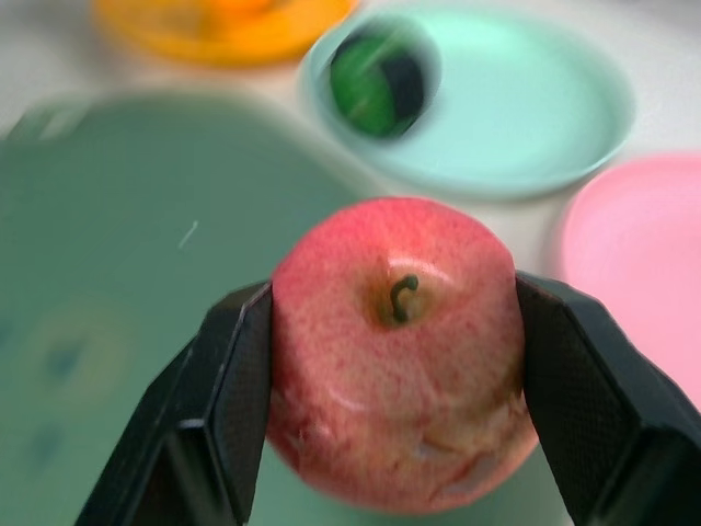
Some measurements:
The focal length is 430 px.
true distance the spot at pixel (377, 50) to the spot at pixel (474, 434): 205 mm
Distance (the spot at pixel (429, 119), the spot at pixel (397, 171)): 54 mm
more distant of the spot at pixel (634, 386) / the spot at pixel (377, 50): the spot at pixel (377, 50)
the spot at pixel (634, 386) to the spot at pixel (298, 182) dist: 189 mm
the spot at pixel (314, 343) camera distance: 84 mm
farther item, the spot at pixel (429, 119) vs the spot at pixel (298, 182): the spot at pixel (429, 119)
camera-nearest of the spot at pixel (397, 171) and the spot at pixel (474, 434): the spot at pixel (474, 434)
